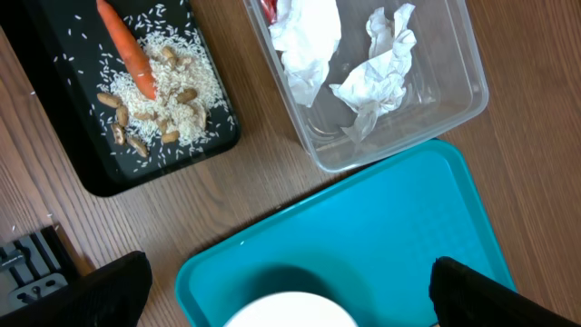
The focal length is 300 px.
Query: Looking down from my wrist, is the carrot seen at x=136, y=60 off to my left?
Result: yes
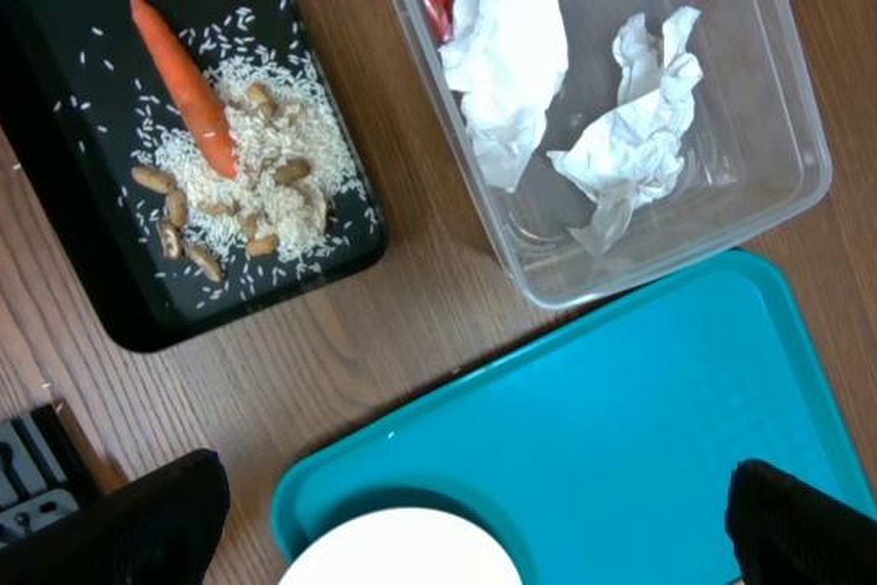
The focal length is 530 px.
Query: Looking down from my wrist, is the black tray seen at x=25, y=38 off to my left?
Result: yes
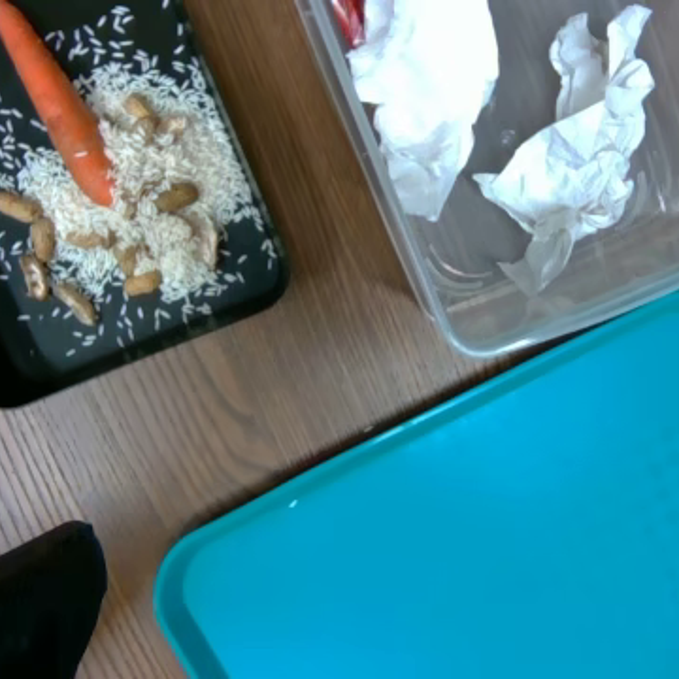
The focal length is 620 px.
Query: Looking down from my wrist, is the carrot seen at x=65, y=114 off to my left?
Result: yes
